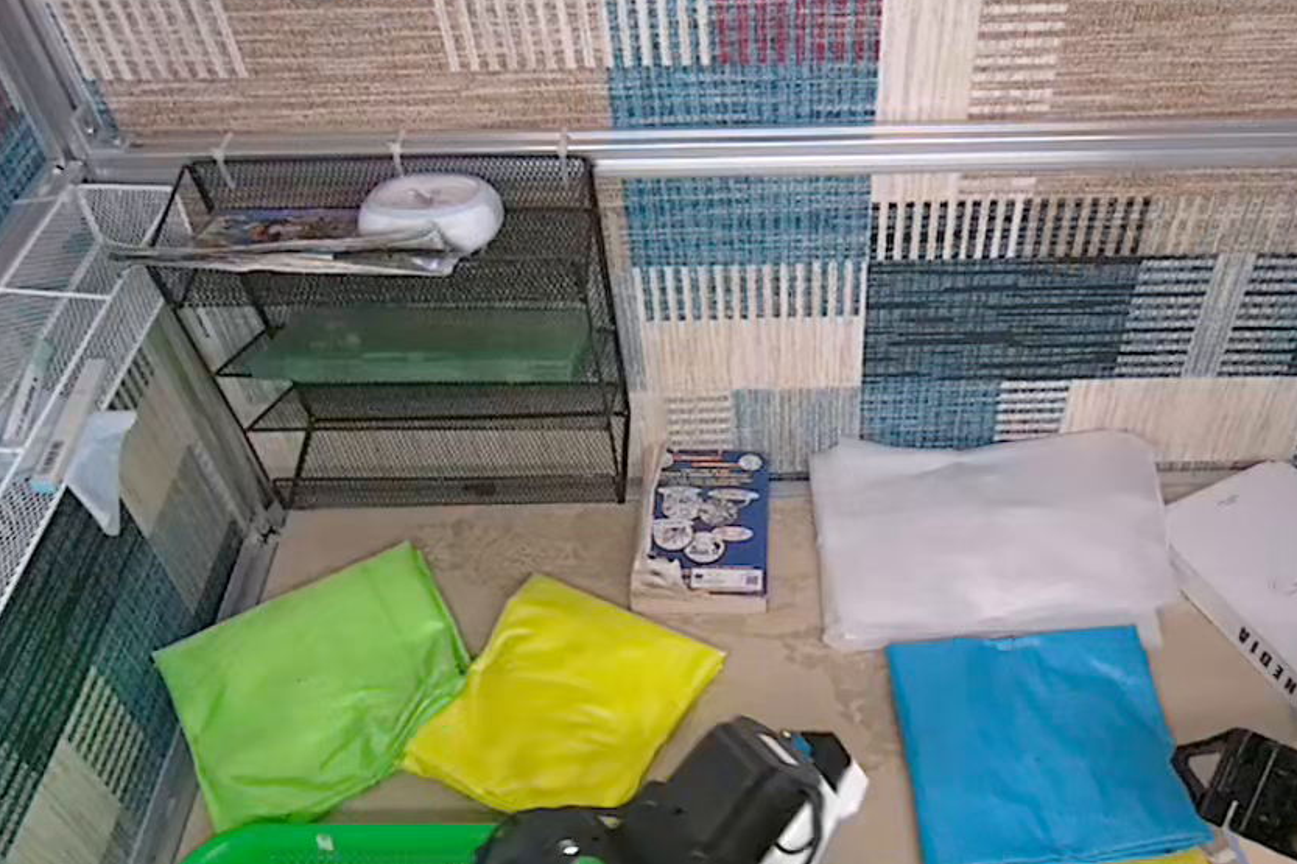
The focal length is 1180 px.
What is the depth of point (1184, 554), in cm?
111.7
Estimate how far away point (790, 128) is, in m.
0.965
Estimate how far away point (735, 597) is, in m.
1.105
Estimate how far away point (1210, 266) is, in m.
1.089
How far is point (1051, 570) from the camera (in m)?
1.095
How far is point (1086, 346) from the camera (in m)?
1.147
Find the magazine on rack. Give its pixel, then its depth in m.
(291, 237), 0.944 m
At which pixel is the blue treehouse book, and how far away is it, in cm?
(709, 512), 117.1 cm
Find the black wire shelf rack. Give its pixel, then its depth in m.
(421, 332), 1.084 m
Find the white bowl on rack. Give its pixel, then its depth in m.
(467, 210), 0.897 m
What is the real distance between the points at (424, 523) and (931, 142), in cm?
61.9
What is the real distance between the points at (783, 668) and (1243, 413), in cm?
55.1
